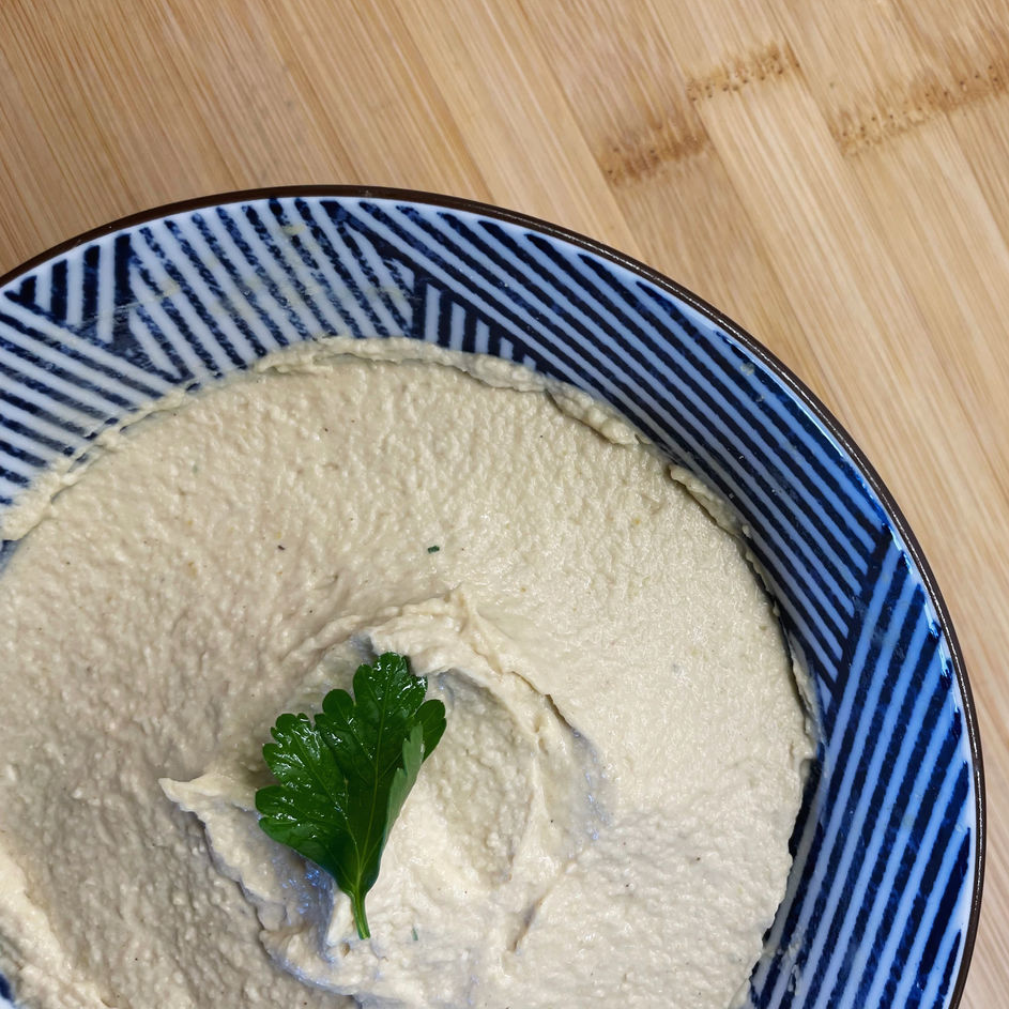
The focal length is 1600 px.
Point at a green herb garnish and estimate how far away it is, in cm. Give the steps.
Position in the image: (350, 774)
Endpoints: (314, 861), (399, 656)
Size in the image = √((399 − 314)² + (861 − 656)²) = 222 px
Actual size ≈ 3.1 cm
Distance from the camera = focal length × actual size / size in the image = 1600 × 3.1 / 222 = 22.3 cm
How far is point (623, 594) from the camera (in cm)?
24.5
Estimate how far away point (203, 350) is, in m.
0.246
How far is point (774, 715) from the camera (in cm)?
25.5
